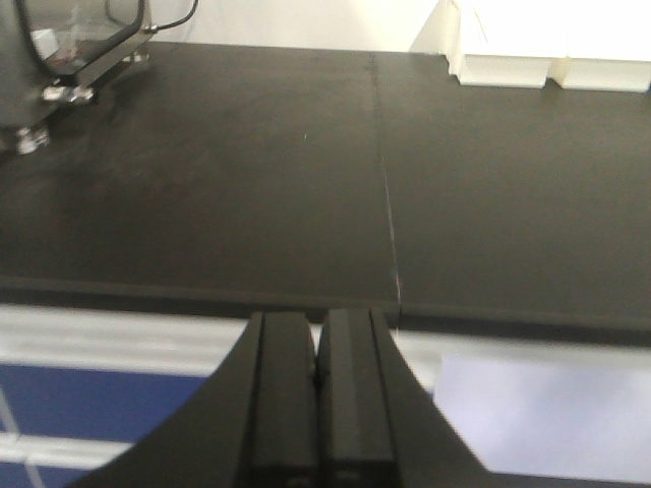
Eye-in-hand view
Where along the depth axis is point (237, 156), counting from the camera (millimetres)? 565
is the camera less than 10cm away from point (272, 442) yes
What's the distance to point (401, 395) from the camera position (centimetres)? 8.1
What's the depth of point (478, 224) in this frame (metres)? 0.458
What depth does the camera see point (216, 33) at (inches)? 39.6
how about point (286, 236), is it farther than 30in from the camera no
